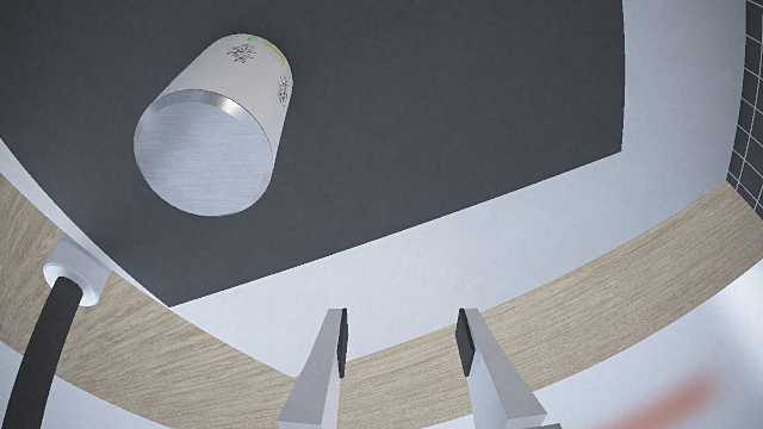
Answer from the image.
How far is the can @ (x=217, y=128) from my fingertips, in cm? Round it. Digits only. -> 12
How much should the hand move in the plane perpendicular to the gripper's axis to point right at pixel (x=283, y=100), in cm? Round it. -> left: 7; up: 8
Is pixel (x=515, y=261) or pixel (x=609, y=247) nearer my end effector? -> pixel (x=515, y=261)
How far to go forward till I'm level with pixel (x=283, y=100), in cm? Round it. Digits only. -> 9
